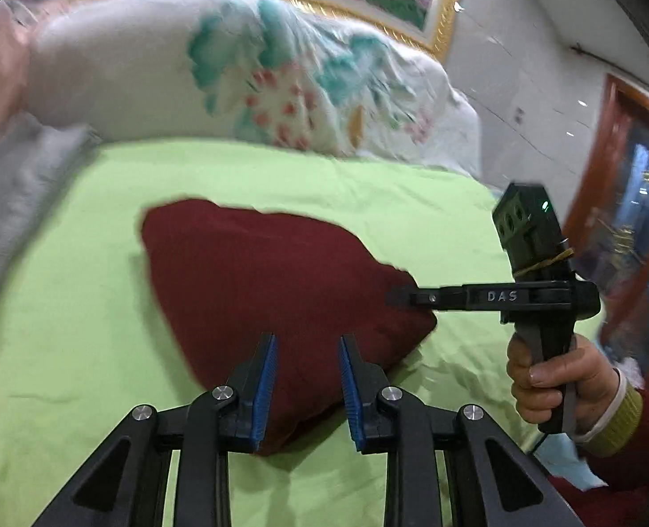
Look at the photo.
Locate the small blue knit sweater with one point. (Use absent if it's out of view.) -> absent
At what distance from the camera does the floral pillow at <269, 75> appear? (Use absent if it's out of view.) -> 0.51 m
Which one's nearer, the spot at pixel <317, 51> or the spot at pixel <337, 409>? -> The spot at pixel <337, 409>
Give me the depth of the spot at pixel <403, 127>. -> 0.78 m
